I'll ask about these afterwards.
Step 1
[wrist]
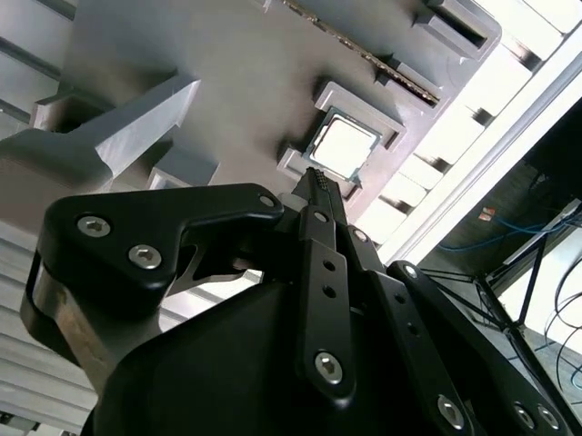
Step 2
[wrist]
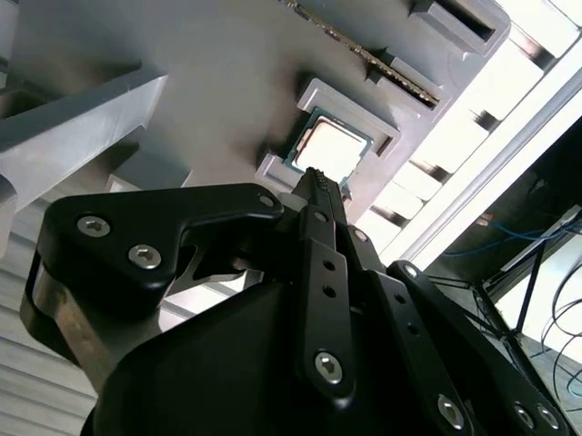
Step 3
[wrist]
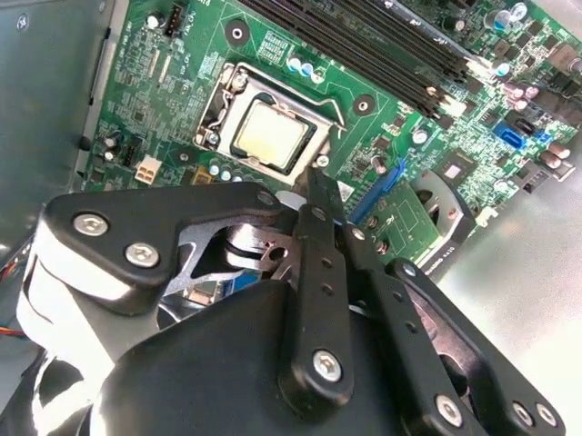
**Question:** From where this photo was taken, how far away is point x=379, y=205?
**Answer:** 21.3 centimeters

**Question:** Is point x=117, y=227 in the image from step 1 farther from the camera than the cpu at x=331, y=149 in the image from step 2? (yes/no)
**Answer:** No

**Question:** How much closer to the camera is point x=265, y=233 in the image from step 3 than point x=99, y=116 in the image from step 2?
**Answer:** 2.5 centimeters

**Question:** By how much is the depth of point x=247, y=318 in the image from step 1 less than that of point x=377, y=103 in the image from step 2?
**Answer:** 12.1 centimeters

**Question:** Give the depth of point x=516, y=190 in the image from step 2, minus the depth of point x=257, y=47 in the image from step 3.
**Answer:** 97.4 centimeters

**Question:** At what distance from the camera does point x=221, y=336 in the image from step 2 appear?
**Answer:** 7.0 centimeters

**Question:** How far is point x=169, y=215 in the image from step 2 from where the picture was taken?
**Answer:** 9.0 centimeters

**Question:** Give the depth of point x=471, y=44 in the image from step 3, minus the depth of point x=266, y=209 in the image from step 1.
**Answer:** 6.8 centimeters

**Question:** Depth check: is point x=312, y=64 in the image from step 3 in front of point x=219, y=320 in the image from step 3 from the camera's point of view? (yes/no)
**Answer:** No

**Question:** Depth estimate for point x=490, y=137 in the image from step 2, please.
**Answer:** 21.4 centimeters

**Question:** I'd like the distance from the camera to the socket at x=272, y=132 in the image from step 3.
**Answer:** 19.8 centimeters

